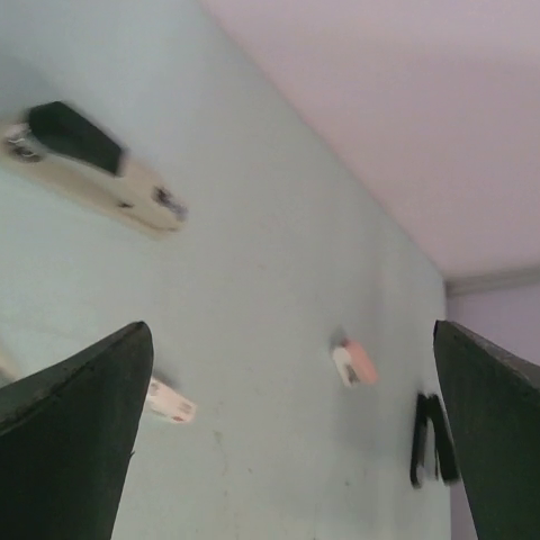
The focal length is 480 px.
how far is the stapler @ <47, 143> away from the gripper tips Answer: 24.8 cm
